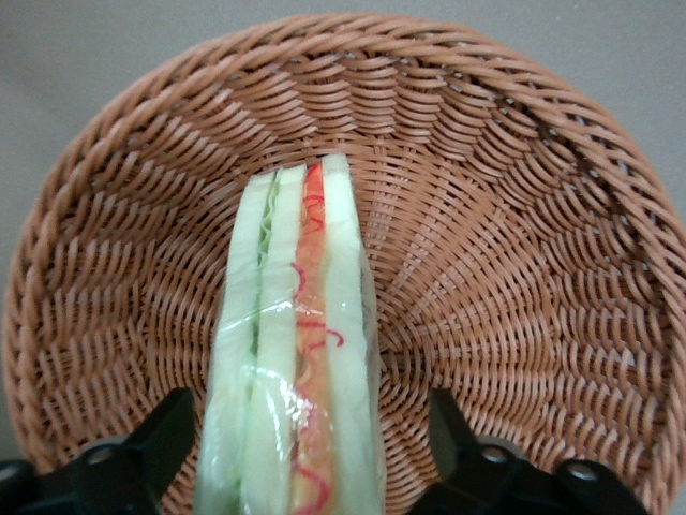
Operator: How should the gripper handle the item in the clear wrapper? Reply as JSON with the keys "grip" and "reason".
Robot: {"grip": "gentle", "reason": "it looks soft and could be squashed"}
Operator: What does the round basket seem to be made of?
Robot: The basket seems to be made of woven wicker or a similar material.
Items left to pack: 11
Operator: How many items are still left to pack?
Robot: There are 11 items left to pack.
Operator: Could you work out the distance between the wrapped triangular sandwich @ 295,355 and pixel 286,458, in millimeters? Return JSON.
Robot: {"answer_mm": 29}
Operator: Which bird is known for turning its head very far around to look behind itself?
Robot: The owl
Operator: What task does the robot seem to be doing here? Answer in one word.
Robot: Grasping
